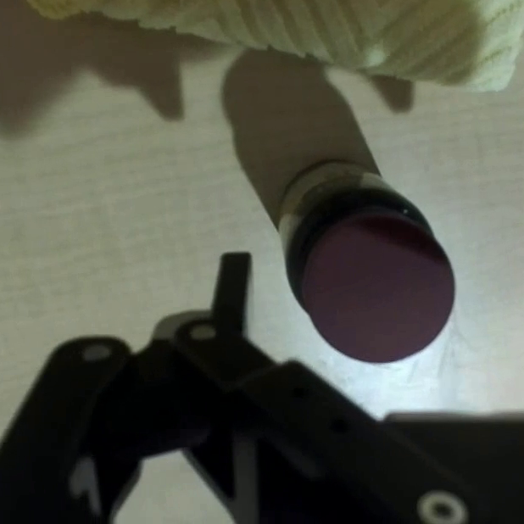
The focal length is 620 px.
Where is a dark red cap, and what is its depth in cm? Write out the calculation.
Location: (376, 283)
Endpoints: (339, 221), (417, 351)
Apparent size = √((417 − 339)² + (351 − 221)²) = 152 px
Actual size ≈ 4.2 cm
Depth = focal length × actual size / apparent size = 620 × 4.2 / 152 = 17.1 cm
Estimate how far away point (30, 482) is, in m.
0.082
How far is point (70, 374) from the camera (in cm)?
10.3
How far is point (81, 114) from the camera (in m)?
0.237
